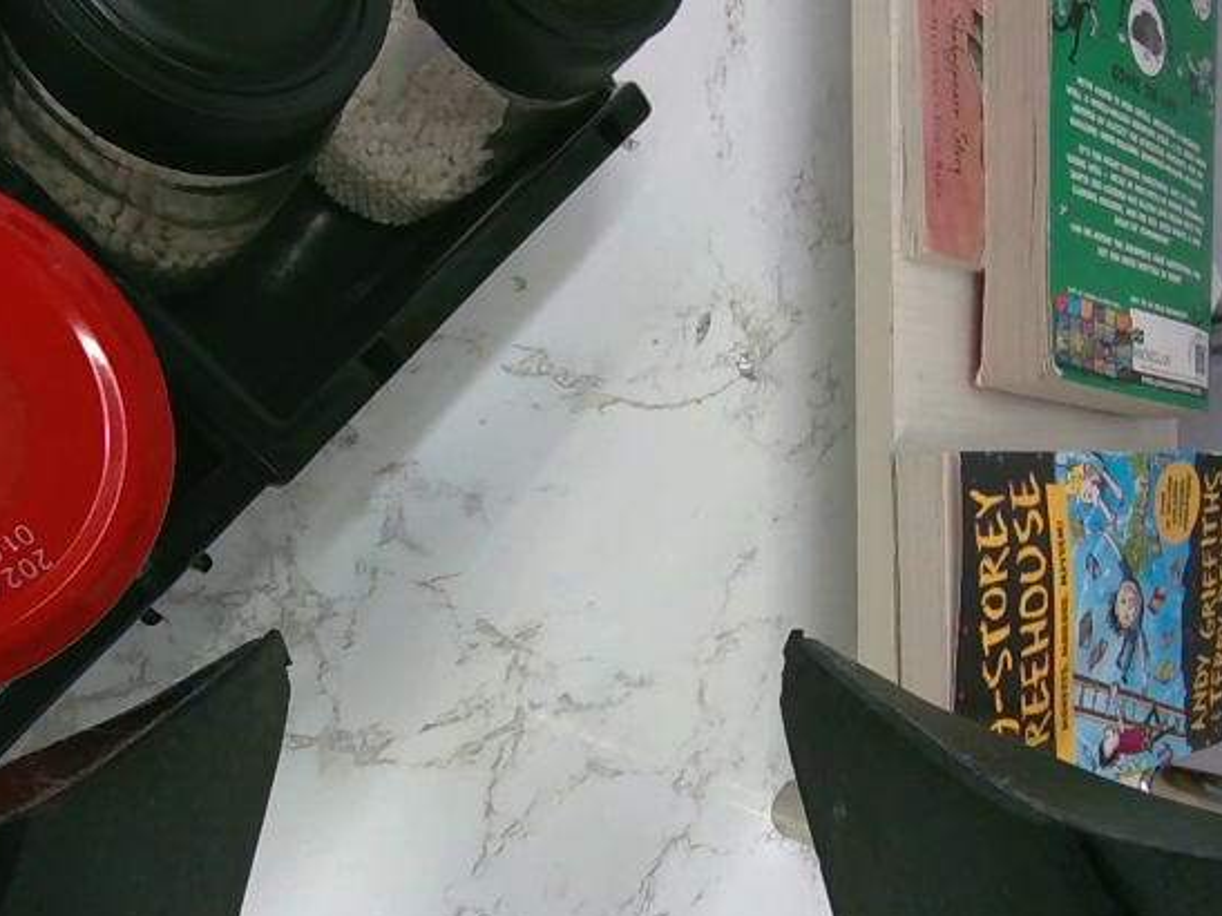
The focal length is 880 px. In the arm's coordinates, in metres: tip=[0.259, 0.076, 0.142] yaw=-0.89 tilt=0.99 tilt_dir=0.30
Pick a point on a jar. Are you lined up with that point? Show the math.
Jar: pixel (474, 79)
Going straight down, the gripper lands at: (316, 617)
Error right in the image ≈ 0.009 m
Error up in the image ≈ 0.124 m
Image right, in the arm's axes = (cos(yaw), sin(yaw)) = (cos(-0.89), sin(-0.89)) = (0.629, -0.777)
Image up, in the arm's axes = (-sin(yaw), cos(yaw)) = (0.777, 0.629)
Move = error right * image right + error up * image up = 0.009 * (0.629, -0.777) + 0.124 * (0.777, 0.629) = (0.102, 0.071) m
Goal = tip + move = (0.259, 0.076) + (0.102, 0.071) = (0.361, 0.147) m
Length of the move = sqrt(0.102^2 + 0.071^2) = 0.124 m
Lined up (within 0.02 m)? 0.124 >= 0.02, so no
